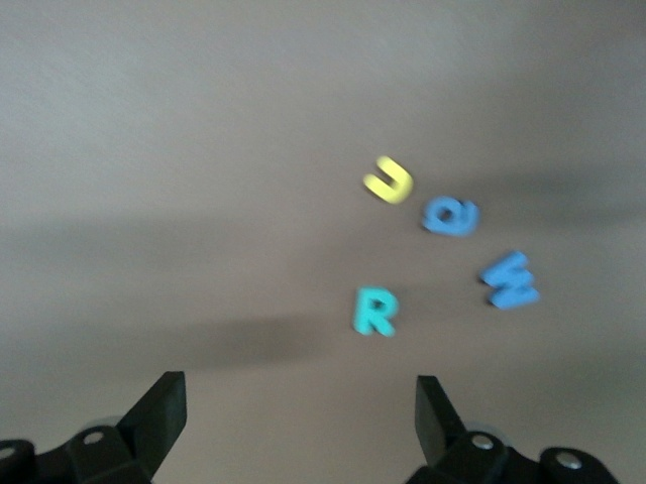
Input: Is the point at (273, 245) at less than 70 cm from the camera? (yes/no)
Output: yes
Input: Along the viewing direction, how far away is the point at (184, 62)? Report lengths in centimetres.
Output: ~23.6 cm
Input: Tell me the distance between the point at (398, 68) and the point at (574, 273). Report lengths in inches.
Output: ~7.7 in
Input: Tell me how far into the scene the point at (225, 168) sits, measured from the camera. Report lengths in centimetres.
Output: ~25.4 cm
